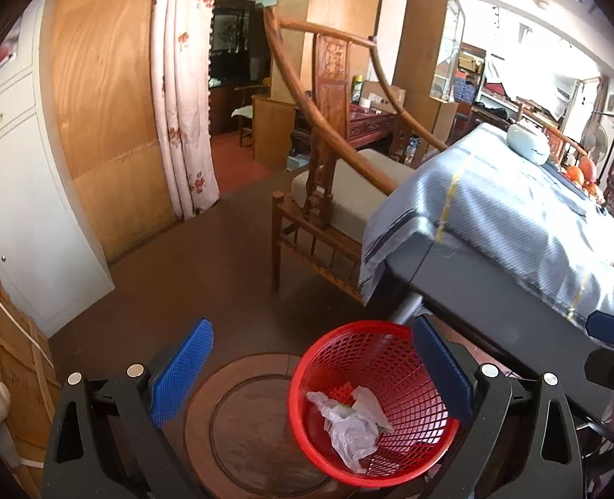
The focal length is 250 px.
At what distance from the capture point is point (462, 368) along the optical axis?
66 mm

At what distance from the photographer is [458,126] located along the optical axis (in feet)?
10.068

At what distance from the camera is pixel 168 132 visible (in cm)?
107.0

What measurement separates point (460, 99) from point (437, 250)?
525.2cm

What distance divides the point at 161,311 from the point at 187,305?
0.406ft

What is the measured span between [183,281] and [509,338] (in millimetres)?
1134

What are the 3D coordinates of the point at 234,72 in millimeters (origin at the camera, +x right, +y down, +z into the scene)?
(-1091, -2605, 2886)

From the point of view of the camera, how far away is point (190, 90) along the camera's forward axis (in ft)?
3.332

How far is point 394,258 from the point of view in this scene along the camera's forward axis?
246mm

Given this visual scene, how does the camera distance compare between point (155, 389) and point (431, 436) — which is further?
point (431, 436)

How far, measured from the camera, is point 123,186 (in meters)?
1.025

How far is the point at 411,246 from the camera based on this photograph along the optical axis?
0.222 metres

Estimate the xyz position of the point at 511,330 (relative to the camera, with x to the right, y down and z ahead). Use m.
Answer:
(0.198, 0.080, 0.172)

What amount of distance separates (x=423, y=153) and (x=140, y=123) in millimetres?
2371

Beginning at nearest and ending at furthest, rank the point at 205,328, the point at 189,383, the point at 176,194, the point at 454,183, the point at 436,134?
the point at 189,383
the point at 205,328
the point at 454,183
the point at 176,194
the point at 436,134

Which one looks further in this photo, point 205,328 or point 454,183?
point 454,183

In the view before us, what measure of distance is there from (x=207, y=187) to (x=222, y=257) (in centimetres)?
56.8

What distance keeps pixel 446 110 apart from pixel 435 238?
9.228ft

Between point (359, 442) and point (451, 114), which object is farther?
point (451, 114)

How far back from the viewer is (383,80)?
77.3 centimetres

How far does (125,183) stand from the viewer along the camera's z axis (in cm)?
102.4

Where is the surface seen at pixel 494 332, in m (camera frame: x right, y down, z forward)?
(0.189, 0.084, 0.190)

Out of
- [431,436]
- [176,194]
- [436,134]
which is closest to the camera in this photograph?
[431,436]
